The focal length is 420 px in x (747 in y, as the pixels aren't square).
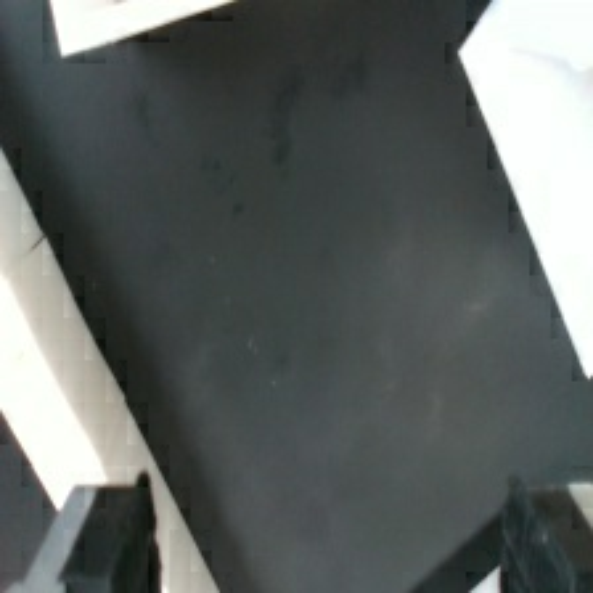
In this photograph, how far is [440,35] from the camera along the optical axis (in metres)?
0.167

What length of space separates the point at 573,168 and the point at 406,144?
72mm

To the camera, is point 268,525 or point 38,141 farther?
point 268,525

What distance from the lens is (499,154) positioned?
178mm

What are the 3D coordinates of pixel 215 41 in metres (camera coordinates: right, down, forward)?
(-0.033, -0.054, 0.160)

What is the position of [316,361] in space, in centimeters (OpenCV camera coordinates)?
(0.7, 1.8, 19.1)

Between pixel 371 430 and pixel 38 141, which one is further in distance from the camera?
pixel 371 430

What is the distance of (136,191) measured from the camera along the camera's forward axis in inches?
6.67

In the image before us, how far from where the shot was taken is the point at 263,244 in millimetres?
178

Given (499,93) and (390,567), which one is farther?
(390,567)

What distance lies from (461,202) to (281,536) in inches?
4.85

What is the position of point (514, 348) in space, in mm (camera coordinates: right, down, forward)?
(101, 15, 198)

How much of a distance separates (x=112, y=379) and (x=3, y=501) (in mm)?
65

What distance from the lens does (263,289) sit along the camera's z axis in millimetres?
182

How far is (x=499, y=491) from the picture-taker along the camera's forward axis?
214 millimetres

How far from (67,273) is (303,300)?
0.323ft

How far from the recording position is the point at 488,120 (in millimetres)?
174

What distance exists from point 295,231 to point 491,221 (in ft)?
0.282

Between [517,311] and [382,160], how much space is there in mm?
78

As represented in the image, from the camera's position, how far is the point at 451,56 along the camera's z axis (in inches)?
6.63

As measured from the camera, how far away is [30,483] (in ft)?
0.631
